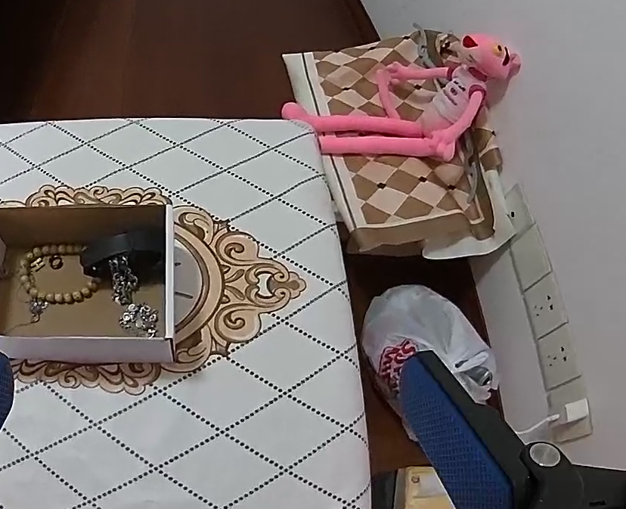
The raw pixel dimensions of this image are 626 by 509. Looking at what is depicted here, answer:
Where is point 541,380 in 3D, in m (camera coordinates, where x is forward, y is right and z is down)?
(0.720, 0.405, 0.216)

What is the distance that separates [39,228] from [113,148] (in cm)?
14.7

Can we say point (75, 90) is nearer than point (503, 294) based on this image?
No

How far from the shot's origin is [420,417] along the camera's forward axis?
10.8cm

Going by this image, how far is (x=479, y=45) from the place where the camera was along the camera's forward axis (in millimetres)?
724

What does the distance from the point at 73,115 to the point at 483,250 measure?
39.83 inches

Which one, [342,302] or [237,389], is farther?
[342,302]

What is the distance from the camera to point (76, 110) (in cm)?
105.4

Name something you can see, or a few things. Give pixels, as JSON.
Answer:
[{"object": "cardboard box", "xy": [64, 334]}]

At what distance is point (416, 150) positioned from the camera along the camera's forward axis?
0.869 m

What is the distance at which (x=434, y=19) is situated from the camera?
3.246ft

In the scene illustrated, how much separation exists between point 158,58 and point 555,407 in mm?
1287

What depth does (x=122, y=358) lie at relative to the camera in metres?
0.356

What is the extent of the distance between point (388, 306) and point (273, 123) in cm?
45.0

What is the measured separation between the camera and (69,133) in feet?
1.560

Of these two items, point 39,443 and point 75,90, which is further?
point 75,90

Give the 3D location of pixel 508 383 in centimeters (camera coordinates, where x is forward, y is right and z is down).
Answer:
(81.4, 38.2, 24.4)

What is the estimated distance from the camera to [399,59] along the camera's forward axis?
0.946 meters
